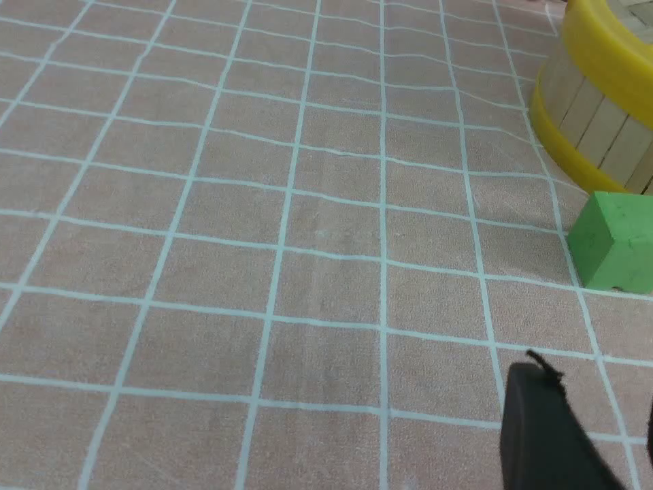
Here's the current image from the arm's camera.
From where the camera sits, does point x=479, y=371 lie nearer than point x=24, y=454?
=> nope
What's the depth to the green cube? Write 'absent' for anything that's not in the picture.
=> 0.269 m
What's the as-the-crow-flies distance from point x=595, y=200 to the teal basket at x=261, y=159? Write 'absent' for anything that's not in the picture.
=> absent
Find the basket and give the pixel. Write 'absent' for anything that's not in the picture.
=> x=626, y=147
